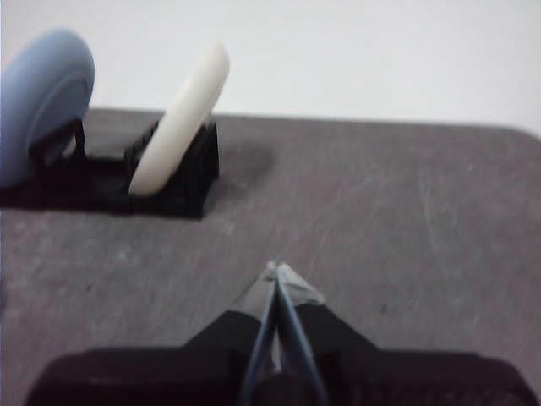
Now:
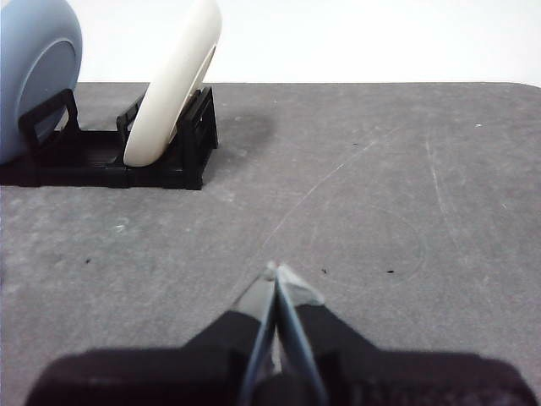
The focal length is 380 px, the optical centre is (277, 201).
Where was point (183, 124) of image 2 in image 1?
[188, 158]
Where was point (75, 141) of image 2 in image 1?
[81, 168]
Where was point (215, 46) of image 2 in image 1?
[221, 88]
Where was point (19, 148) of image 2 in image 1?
[27, 174]
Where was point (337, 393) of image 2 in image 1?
on the gripper
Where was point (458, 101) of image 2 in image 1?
[451, 143]
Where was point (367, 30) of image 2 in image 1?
[365, 72]
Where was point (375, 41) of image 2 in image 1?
[373, 82]
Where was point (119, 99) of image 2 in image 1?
[125, 125]
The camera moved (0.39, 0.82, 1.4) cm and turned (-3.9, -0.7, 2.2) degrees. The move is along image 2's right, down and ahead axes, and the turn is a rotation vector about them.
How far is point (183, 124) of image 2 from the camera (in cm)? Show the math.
Same point in image 1: (188, 158)
Lens distortion: small
Corrected for the turn = (188, 158) rotated by (3.9, 0.7, -2.2) degrees = (190, 135)
Parallax in y = 135 − 124 = 11 px
Pixels from centre = 135 − 201 = -66 px
Depth = (focal length × move down − pixels from centre × move ahead) ÷ parallax = (380 × 0.82 − (-66) × 1.4) ÷ 11 = (311.6 − (-92.4)) ÷ 11 = 404 ÷ 11 = 36.7 cm
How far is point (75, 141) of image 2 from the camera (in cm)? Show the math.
Same point in image 1: (81, 168)
Lens distortion: small
Corrected for the turn = (81, 168) rotated by (3.9, 0.7, -2.2) degrees = (84, 150)
Parallax in x = 84 − 75 = 9 px, too small to triangulate
Estimated depth ≈ 49.1 cm
